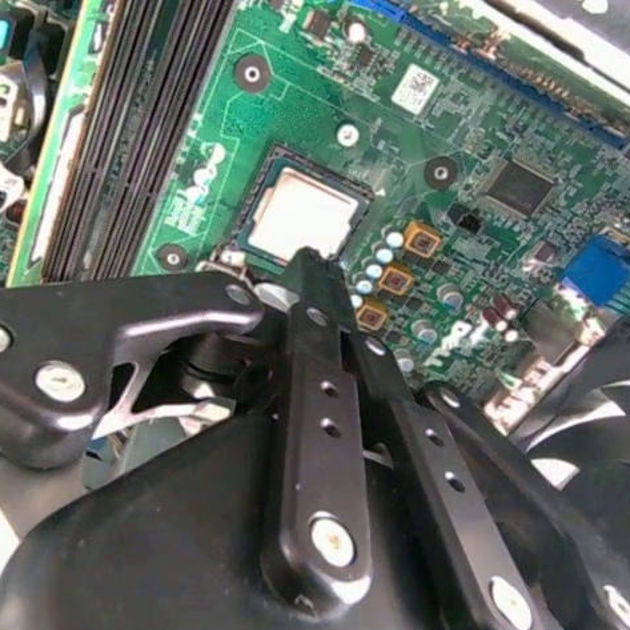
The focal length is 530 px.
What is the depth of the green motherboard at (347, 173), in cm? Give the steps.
Real size ≈ 15.6 cm
Opposite edges: (195, 113), (569, 261)
Apparent size = √((569 - 195)² + (261 - 113)²) = 402 px
Distance from the camera = focal length × real size / apparent size = 530 × 15.6 / 402 = 20.6 cm
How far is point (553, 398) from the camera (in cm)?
18.0
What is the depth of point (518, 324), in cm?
22.1
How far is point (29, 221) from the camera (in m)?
0.167
